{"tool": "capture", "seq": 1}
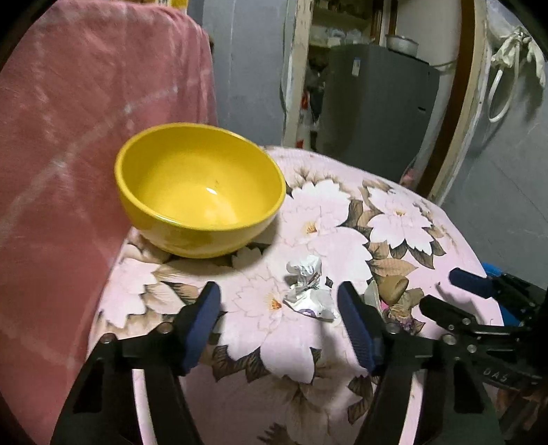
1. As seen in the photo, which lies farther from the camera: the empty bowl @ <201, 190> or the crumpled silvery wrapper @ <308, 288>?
The empty bowl is the more distant one.
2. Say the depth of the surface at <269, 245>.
Somewhere near 19.4 centimeters.
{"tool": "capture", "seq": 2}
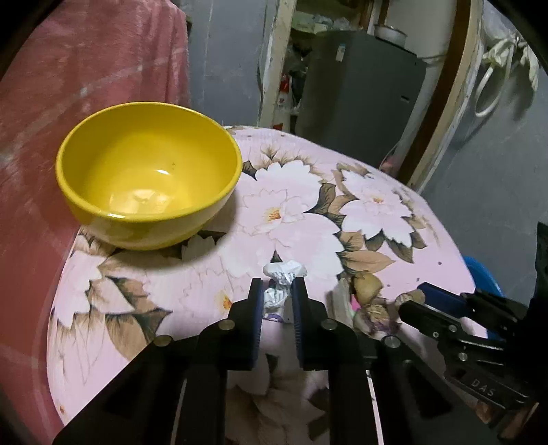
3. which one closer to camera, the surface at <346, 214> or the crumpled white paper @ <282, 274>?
That would be the crumpled white paper @ <282, 274>.
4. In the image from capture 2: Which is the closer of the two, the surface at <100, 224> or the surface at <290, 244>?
The surface at <100, 224> sits closer.
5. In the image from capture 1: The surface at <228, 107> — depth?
Looks like 52.4 centimeters.
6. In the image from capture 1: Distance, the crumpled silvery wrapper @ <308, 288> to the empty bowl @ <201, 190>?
Best guess: 14.6 centimeters.
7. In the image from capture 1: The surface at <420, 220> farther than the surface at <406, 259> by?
3.2 centimeters more distance.
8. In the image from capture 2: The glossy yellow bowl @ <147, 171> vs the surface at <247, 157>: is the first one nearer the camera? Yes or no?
yes
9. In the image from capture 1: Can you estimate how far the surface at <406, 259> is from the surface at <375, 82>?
Straight line: 94.0 centimeters.
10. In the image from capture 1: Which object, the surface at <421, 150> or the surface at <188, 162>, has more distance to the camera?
The surface at <421, 150> is the farther one.
